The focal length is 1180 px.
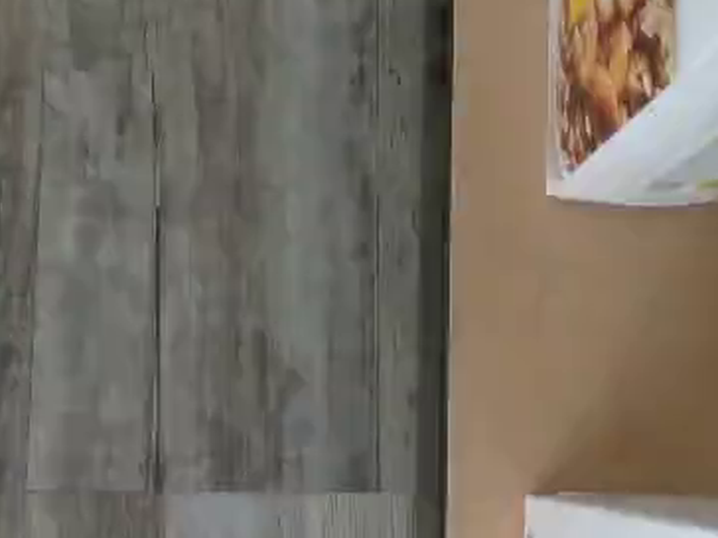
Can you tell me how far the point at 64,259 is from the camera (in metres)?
0.464

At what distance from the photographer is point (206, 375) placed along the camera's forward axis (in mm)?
460

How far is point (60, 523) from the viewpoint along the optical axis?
0.450 m

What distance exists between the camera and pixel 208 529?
45.2cm

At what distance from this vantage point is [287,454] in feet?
1.499

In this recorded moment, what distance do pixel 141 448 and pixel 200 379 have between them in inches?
1.37

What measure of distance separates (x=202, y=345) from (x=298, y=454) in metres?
0.057

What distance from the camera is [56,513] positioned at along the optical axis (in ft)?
1.478

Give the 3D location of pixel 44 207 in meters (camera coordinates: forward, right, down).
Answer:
(0.466, -0.124, -0.024)

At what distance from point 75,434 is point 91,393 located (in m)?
0.017

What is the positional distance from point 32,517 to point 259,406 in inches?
3.77

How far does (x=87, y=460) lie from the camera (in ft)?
1.490

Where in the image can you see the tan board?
(604, 334)

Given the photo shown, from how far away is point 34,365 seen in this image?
0.458 meters

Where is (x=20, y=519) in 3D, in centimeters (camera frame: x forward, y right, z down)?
(45.0, -12.9, 9.5)
